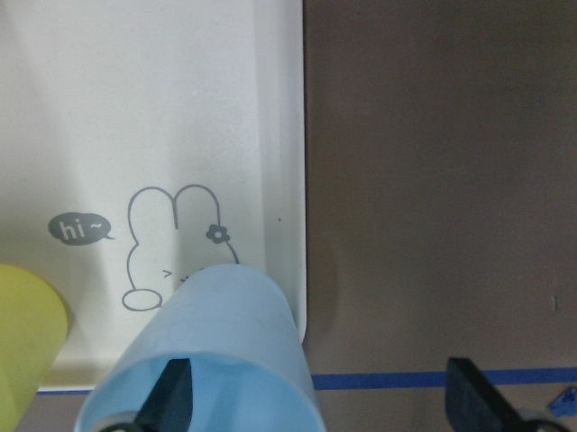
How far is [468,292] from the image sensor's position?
20.8 centimetres

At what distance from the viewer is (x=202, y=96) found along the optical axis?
174 millimetres

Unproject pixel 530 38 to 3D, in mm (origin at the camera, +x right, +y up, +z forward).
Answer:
(99, 74, 172)

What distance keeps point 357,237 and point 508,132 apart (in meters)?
0.080

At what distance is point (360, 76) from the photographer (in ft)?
0.575

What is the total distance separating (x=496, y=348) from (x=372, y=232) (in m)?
0.095

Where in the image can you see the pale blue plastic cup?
(226, 361)

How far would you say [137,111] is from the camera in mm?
176

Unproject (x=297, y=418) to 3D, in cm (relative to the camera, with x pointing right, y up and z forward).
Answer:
(0.2, -7.3, 15.3)

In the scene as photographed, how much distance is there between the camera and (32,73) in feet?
0.557

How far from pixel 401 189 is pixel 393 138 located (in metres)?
0.024

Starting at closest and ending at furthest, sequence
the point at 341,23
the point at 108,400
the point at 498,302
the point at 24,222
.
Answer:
the point at 108,400 → the point at 341,23 → the point at 24,222 → the point at 498,302

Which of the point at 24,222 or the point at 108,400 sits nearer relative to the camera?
the point at 108,400

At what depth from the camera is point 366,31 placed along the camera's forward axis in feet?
0.557

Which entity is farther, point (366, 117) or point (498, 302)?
point (498, 302)

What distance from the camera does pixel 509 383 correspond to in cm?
22.5

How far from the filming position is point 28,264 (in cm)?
19.5

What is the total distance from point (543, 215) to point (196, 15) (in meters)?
0.177
